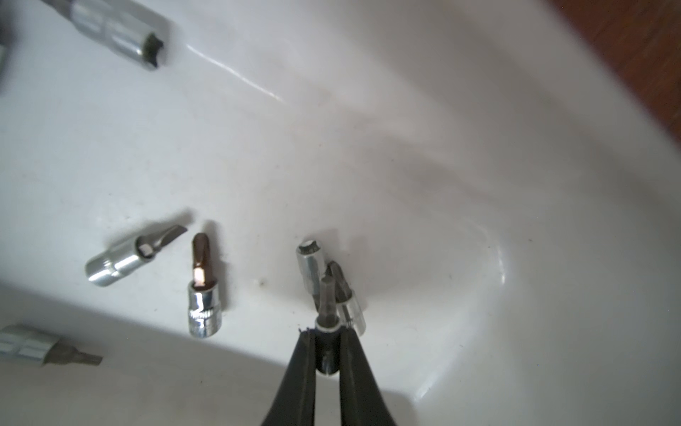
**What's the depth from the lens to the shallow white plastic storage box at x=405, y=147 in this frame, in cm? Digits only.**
8.6

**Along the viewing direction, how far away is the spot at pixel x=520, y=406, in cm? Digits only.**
10.1

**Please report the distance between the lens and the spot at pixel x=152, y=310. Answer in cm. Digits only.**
9.9

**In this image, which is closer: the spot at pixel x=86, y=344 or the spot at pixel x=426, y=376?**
spot at pixel x=86, y=344

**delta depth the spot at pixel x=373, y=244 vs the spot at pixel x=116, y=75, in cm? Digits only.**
3.1

